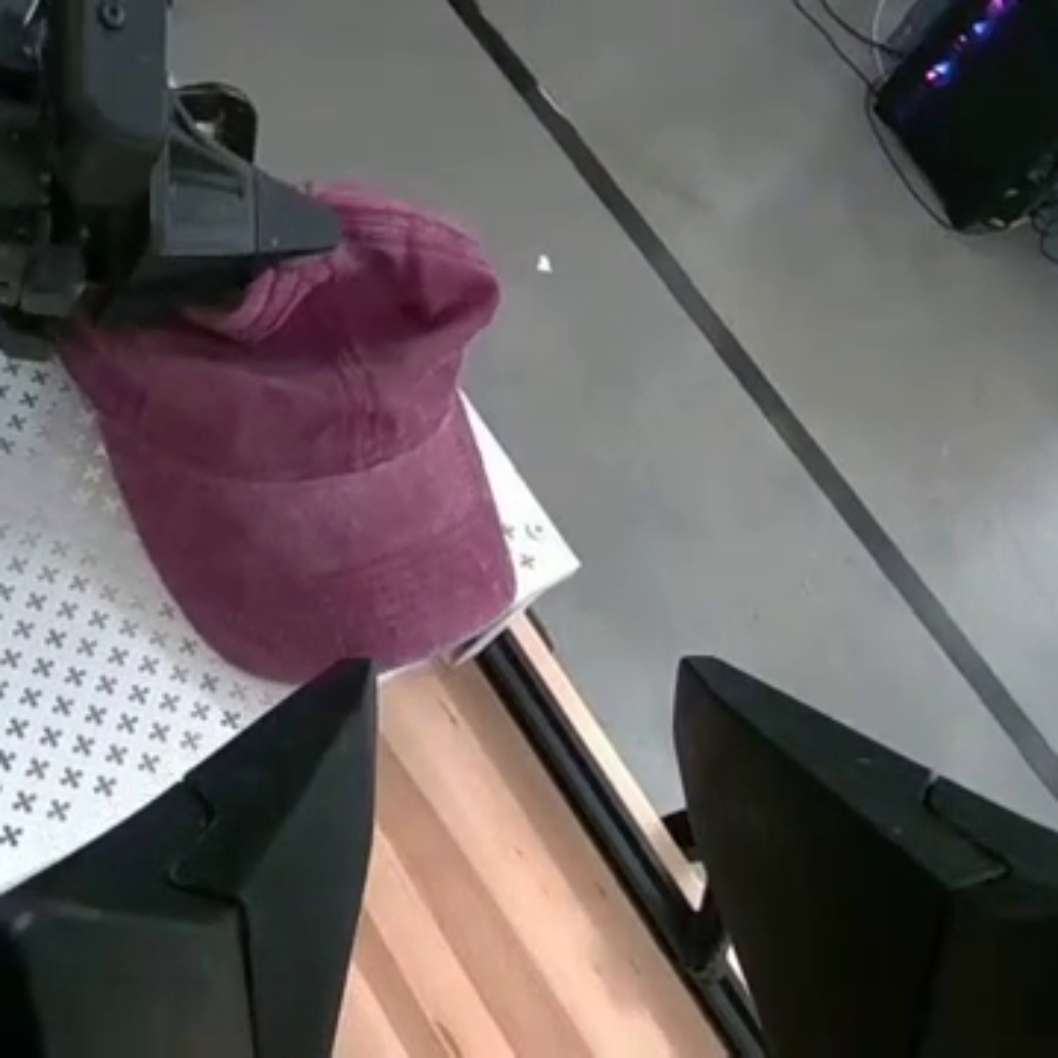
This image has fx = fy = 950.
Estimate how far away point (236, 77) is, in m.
1.855
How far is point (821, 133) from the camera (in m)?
2.437
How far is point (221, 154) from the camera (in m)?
0.278
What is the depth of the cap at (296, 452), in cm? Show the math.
Physical span ≈ 13.1 cm
Opposite edges: (136, 523), (456, 382)
Apparent span = √((456 − 136)² + (523 − 382)²) = 350 px
Distance = focal length × physical span ÷ apparent span = 950 × 13.1 ÷ 350 = 35.6 cm
